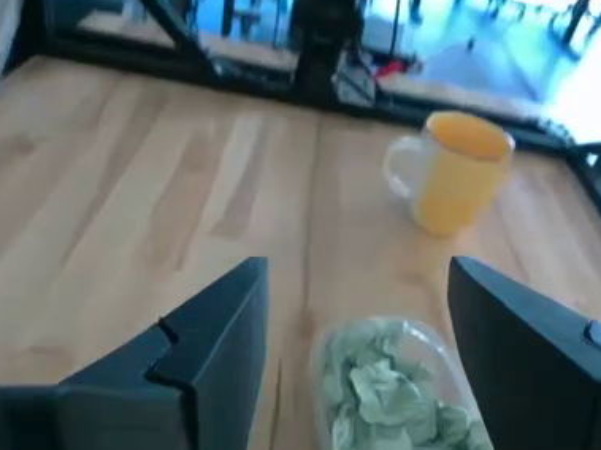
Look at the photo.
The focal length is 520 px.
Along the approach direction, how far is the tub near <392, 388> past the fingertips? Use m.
about 0.147 m
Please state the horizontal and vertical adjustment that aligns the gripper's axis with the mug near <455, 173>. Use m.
right: 0.107 m and down: 0.085 m
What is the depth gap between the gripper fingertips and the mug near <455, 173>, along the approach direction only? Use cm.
about 34.4 cm
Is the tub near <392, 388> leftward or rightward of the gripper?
right
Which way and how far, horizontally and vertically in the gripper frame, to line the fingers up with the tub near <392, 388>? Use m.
right: 0.030 m and down: 0.153 m
